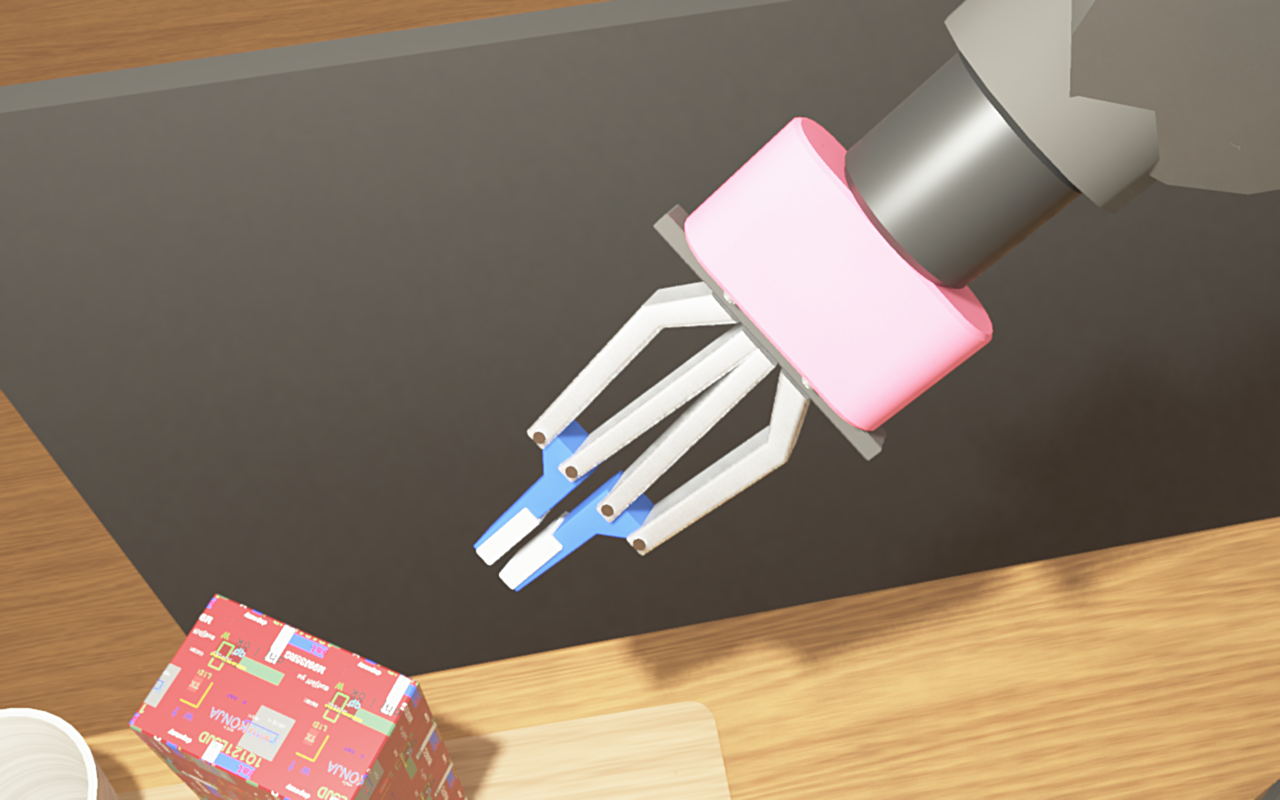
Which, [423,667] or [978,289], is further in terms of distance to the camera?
[423,667]

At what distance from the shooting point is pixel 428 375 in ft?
3.144

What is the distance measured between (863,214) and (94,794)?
0.397 meters

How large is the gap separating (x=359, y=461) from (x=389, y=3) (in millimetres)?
1450

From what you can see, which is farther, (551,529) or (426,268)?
(426,268)

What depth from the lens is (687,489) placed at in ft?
1.407

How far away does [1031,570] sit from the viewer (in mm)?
707

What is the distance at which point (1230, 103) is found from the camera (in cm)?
31.8

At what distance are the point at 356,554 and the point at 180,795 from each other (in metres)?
0.513

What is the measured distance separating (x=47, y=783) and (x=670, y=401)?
1.274ft

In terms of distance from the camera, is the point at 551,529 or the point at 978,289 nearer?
the point at 551,529

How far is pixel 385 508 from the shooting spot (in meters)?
1.101

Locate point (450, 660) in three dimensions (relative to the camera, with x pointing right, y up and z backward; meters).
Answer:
(-0.195, -0.268, -1.381)

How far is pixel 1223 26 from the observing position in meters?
0.300

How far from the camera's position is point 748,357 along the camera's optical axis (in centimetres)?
39.7

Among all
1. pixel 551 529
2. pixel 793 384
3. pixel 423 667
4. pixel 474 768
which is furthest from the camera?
pixel 423 667

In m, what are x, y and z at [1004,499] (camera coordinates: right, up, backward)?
(0.356, -0.097, -1.311)

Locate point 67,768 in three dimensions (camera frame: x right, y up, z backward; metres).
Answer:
(-0.258, -0.166, -0.604)

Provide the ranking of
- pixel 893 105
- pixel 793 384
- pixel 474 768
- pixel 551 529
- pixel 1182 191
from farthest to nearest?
pixel 1182 191 > pixel 893 105 > pixel 474 768 > pixel 551 529 > pixel 793 384

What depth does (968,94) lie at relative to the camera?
1.134 feet

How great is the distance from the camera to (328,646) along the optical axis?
0.517 metres

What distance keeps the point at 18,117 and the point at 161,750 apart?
14.35 inches
